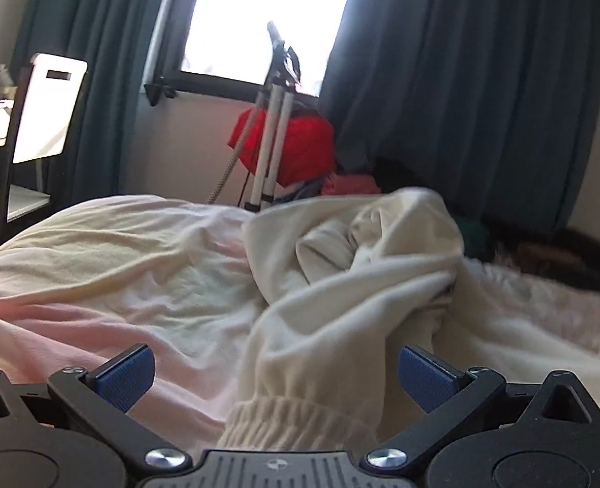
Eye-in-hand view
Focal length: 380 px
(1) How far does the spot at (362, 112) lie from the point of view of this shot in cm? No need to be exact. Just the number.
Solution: 159
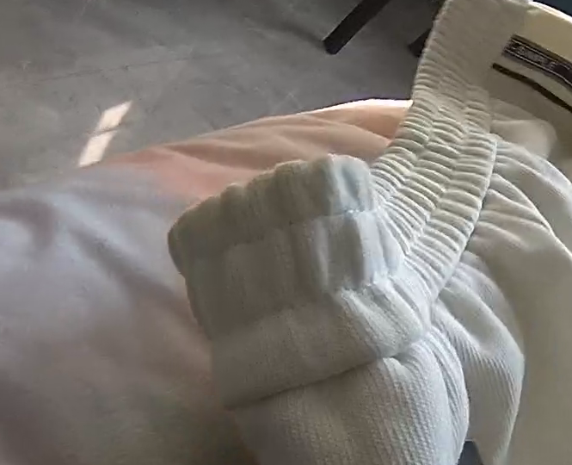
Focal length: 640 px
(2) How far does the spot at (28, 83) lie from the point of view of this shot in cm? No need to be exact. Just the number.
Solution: 95
